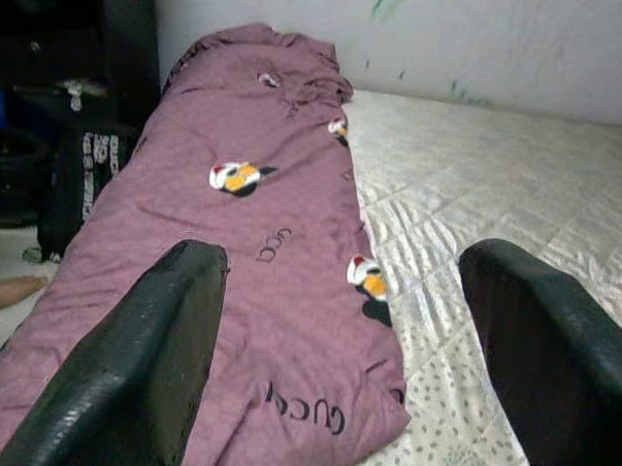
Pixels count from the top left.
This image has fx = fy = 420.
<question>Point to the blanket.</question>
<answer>[240, 244]</answer>
